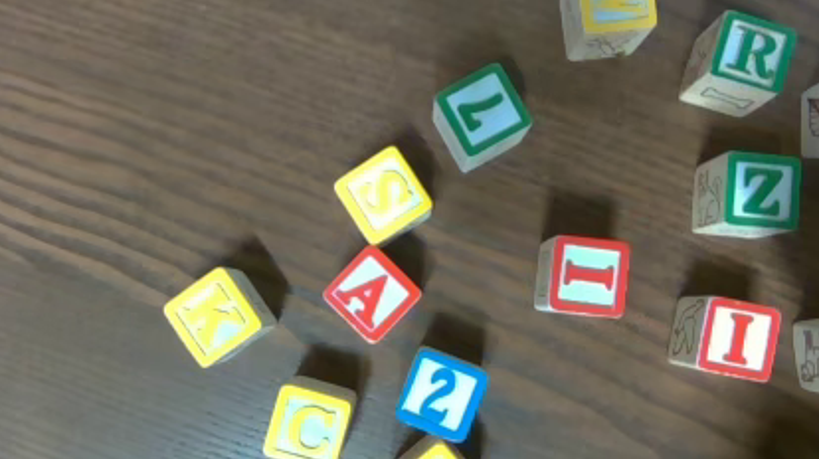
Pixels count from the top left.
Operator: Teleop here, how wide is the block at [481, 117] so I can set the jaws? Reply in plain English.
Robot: roughly 3.3 cm
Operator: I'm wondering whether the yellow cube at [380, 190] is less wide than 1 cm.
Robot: Nope.
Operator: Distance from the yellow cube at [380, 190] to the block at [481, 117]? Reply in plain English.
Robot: I'd say 5.0 cm.
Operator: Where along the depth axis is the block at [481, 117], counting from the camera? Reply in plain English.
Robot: Depth: 25.7 cm.
